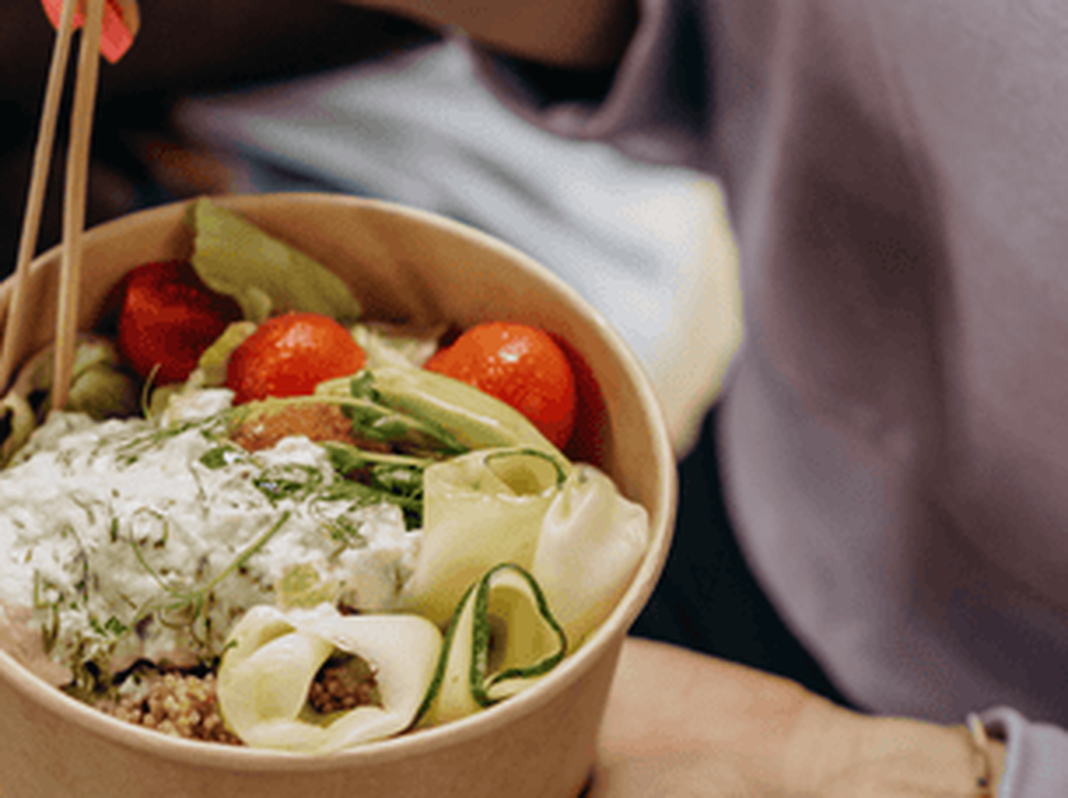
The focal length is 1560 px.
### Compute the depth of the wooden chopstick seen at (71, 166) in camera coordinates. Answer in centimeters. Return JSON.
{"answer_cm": 30.3}

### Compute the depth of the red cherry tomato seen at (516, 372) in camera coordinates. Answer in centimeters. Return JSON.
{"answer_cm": 32.7}

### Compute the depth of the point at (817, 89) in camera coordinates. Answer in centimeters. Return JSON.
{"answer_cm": 44.6}

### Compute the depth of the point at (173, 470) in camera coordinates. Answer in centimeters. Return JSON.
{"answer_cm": 29.9}

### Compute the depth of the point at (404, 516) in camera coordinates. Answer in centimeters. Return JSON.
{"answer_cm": 31.1}

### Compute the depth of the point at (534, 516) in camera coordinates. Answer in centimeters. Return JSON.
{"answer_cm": 30.1}

